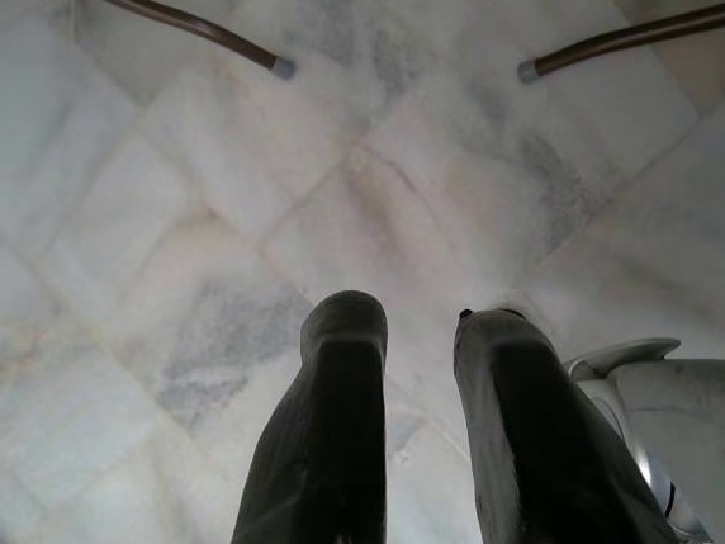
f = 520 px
Taking the surface at (x=706, y=14) as the reference, how far behind it is the surface at (x=127, y=414) in depth?
A. 22.6 cm B. 12.3 cm
A
Estimate depth: the surface at (x=442, y=118).
A. 247.3 cm B. 127.3 cm C. 33.7 cm D. 65.5 cm
D
Can you measure the surface at (x=127, y=414) to the surface at (x=706, y=14)?
A. 82.3 cm B. 587.1 cm C. 304.9 cm D. 158.4 cm
A
How far off is the surface at (x=380, y=291) from whoever took this picture?
A. 30.9 cm B. 139.8 cm C. 65.8 cm D. 14.6 cm
C
Quick sanity check: the surface at (x=162, y=373) more than 140 cm out from the camera?
A. Yes B. No
B
From the camera, how far is the surface at (x=79, y=335)?
A. 37.1 cm B. 73.2 cm C. 102.9 cm D. 52.1 cm
B
Is the surface at (x=439, y=438) less than 92 cm out from the lens?
A. Yes B. No
A
